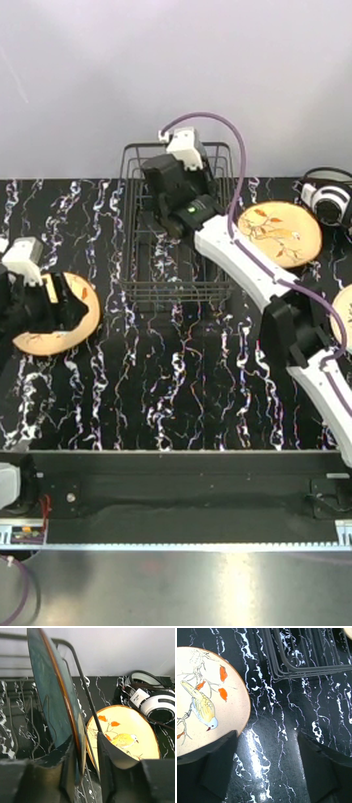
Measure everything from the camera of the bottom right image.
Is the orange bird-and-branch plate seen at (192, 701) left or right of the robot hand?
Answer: Should be left.
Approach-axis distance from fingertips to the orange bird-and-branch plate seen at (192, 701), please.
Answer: Estimated 4.3 in.
